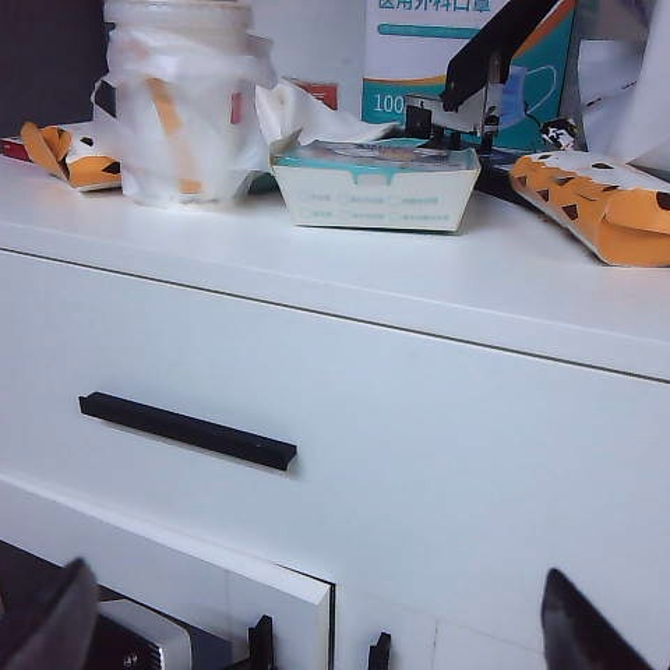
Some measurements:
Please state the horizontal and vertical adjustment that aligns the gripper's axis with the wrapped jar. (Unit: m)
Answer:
0.12 m left and 0.00 m up, then it's aligned.
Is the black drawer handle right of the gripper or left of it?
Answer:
Confirmed: left.
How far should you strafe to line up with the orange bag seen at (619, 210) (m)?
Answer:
About 0.13 m right, I think.
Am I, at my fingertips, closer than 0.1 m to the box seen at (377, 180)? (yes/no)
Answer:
No.
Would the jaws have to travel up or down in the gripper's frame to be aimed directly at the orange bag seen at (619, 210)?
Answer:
For pointing at the orange bag seen at (619, 210), the required vertical shift in the end effector's frame is down.
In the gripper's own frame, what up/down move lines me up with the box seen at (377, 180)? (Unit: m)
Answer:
In the end effector's frame, the vertical correction needed to align with the box seen at (377, 180) is 0.04 m down.
